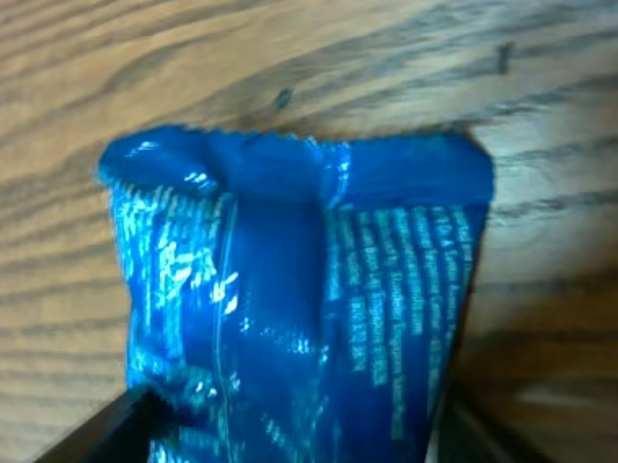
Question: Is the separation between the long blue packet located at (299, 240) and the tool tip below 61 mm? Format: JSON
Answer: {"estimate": true}

